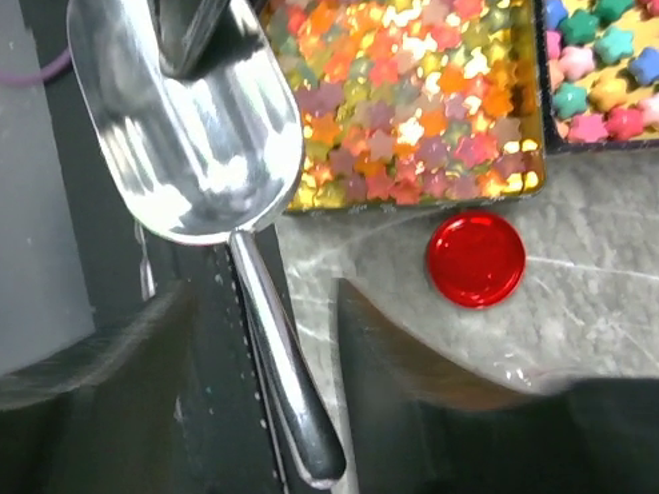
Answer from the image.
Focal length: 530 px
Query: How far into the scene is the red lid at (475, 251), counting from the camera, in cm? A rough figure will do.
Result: 36
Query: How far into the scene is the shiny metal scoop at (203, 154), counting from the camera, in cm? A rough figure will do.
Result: 17
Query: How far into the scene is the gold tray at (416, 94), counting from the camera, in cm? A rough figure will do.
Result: 36
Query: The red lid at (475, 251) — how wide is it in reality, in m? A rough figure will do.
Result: 0.06
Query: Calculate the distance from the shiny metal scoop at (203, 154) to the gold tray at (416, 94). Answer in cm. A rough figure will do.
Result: 23
